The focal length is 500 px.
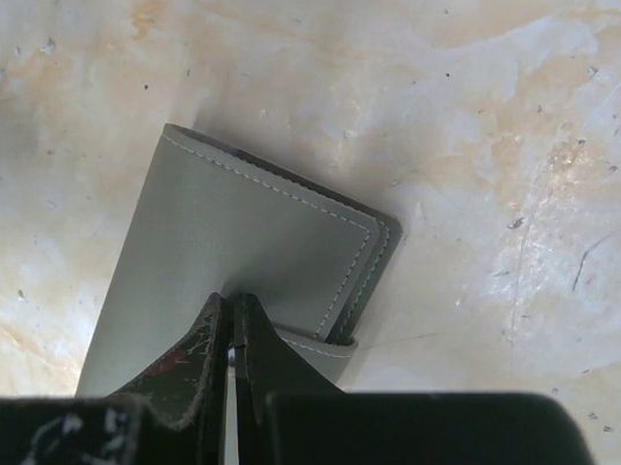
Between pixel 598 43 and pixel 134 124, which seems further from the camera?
pixel 134 124

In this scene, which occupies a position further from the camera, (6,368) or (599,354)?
(6,368)

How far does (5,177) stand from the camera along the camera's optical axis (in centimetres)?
18.7

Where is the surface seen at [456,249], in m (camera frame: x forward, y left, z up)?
(0.158, -0.043, -0.005)

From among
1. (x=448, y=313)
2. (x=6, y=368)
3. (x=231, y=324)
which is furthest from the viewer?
(x=6, y=368)

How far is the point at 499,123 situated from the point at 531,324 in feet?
0.199

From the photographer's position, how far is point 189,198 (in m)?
0.147

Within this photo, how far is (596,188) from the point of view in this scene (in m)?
0.147

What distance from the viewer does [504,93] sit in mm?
146

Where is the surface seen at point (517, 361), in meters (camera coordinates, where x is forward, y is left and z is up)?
(0.162, -0.063, -0.040)

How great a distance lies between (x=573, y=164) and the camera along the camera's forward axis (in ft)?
0.480

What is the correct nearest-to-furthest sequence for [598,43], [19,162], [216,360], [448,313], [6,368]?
[216,360]
[598,43]
[448,313]
[19,162]
[6,368]

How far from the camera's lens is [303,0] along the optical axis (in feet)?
0.493

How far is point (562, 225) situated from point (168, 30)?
13.4 cm

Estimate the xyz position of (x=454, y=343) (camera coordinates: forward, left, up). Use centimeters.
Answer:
(16.5, -4.5, -3.5)

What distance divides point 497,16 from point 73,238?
16.1 centimetres

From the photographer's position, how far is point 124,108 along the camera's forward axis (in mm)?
170

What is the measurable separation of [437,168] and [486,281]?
0.037 metres

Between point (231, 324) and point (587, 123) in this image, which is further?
point (587, 123)

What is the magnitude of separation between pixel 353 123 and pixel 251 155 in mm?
34

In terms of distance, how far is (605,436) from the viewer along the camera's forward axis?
16.2cm

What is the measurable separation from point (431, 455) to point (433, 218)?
129 millimetres

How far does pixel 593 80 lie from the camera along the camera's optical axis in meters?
0.141
